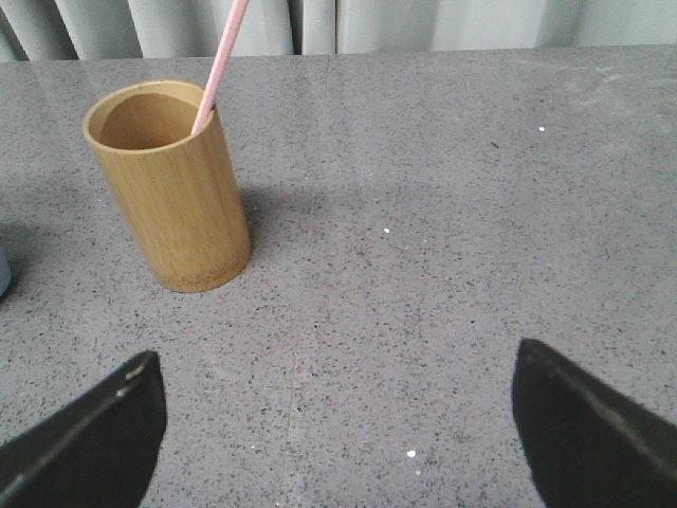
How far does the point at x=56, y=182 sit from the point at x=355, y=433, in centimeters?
36.3 cm
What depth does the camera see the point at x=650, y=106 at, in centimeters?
52.3 cm
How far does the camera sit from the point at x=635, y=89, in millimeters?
546 mm
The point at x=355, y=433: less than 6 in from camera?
no
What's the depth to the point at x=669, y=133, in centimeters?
49.2 cm
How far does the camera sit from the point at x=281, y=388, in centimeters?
32.9 cm
